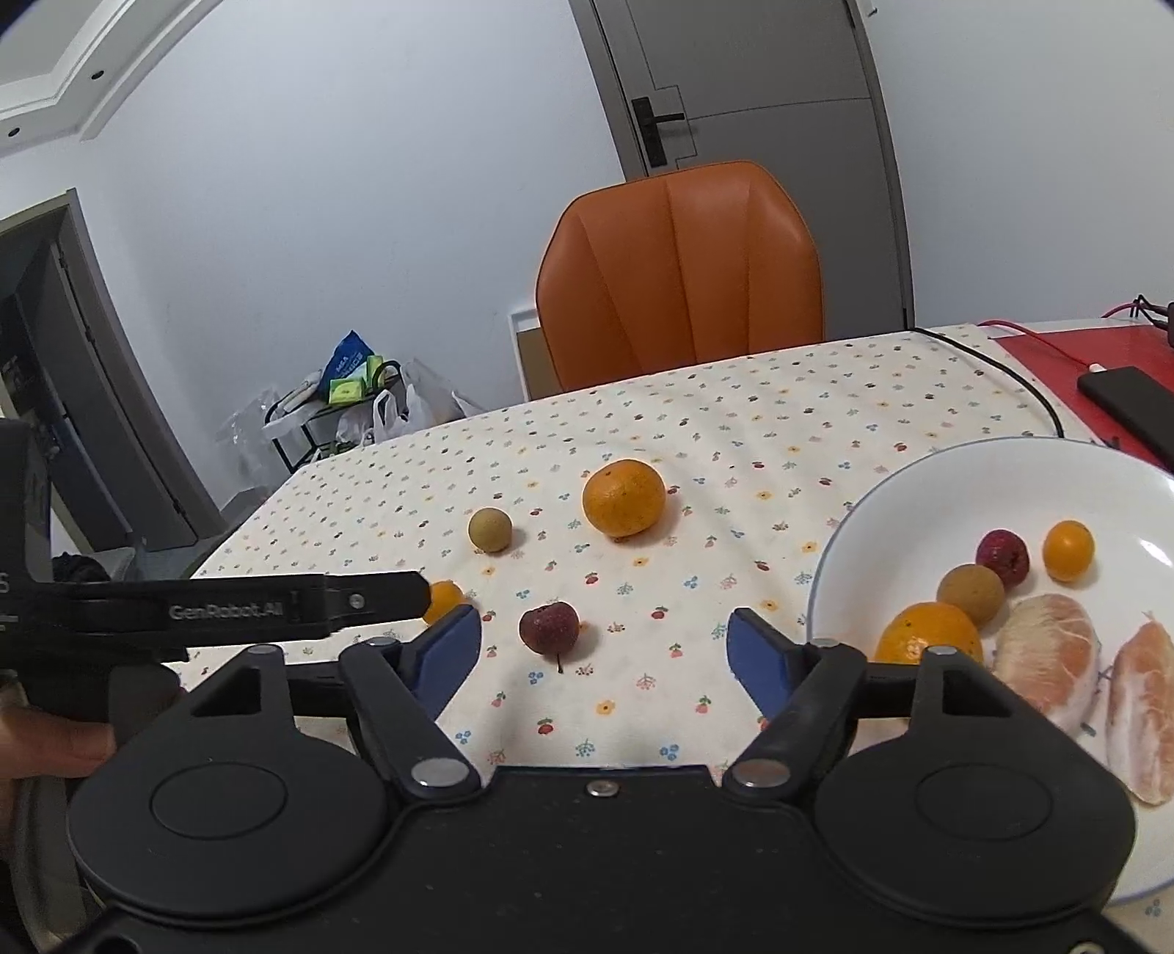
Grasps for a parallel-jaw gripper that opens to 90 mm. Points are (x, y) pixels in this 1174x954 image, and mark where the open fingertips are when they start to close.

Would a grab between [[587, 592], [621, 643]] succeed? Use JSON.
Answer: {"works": false, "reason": "misses"}

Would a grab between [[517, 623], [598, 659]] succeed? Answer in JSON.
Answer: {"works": true}

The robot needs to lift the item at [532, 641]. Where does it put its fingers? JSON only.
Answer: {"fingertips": [[509, 693], [600, 589]]}

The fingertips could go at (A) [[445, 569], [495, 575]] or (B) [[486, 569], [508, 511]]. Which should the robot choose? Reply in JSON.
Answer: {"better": "B", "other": "misses"}

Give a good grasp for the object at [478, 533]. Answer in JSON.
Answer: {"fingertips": [[456, 543], [537, 532]]}

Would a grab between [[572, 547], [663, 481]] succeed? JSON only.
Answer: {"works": true}

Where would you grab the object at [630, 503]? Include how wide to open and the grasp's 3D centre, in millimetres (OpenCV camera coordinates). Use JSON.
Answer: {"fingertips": [[564, 539], [690, 488]], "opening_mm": 77, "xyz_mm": [14, 16, 304]}

